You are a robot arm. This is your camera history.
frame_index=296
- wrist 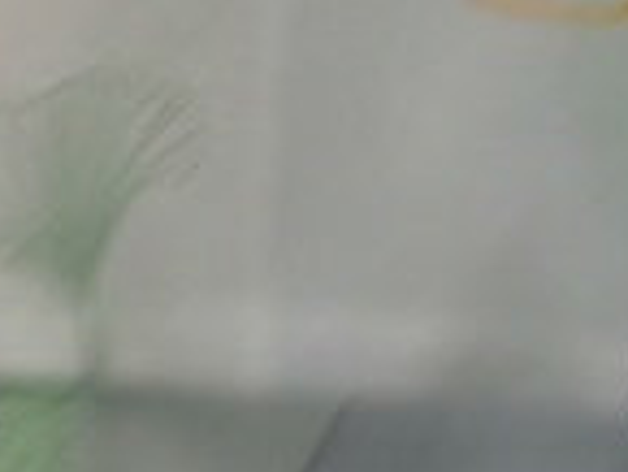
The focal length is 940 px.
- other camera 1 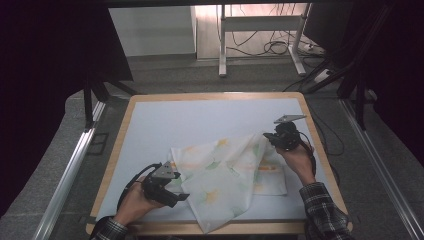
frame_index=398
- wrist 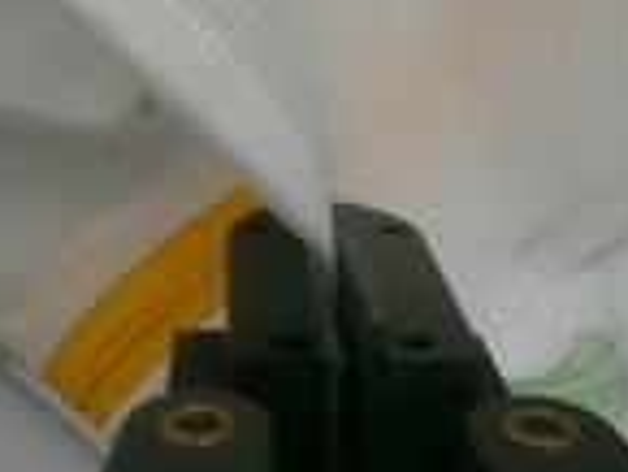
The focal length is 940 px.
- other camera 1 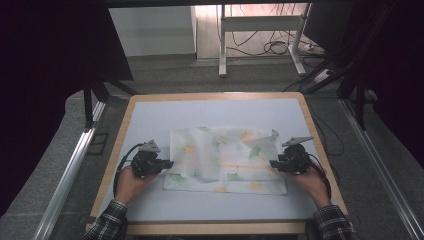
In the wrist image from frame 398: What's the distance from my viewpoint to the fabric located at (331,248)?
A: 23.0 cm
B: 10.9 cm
B
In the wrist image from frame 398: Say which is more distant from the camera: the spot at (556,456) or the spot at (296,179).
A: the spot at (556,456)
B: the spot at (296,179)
B
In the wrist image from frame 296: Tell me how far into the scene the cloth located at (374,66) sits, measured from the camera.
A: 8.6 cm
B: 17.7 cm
B
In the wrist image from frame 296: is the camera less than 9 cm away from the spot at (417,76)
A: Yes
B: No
B
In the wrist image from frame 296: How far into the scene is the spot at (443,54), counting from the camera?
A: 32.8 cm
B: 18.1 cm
B
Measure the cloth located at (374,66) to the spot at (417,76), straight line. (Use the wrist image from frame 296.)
0.8 cm
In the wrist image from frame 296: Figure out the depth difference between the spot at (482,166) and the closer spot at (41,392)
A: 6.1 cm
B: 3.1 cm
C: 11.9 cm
B
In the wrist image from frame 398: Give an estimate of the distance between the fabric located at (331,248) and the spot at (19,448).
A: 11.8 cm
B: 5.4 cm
B
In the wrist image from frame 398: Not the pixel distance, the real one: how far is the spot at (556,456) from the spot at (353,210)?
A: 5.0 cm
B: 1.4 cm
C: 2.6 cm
A
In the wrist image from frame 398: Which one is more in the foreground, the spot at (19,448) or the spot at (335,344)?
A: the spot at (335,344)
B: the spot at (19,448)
A
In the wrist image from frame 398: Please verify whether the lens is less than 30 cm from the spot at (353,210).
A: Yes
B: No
A
